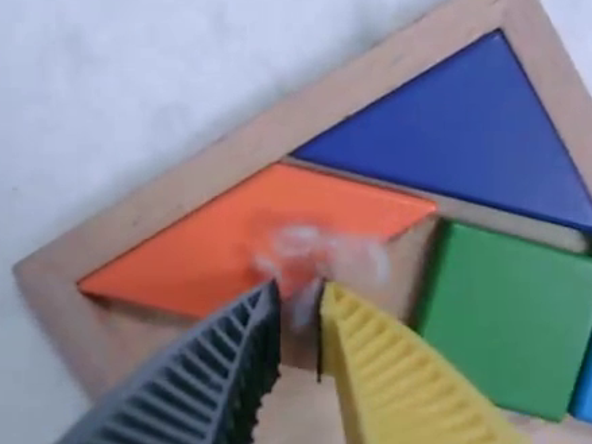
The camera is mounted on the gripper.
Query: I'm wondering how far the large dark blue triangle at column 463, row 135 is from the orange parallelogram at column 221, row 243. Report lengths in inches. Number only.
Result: 2
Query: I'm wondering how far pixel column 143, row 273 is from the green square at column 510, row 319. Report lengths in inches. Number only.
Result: 3
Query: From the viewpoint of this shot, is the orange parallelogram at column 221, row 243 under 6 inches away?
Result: yep
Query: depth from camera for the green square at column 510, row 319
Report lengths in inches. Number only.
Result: 5
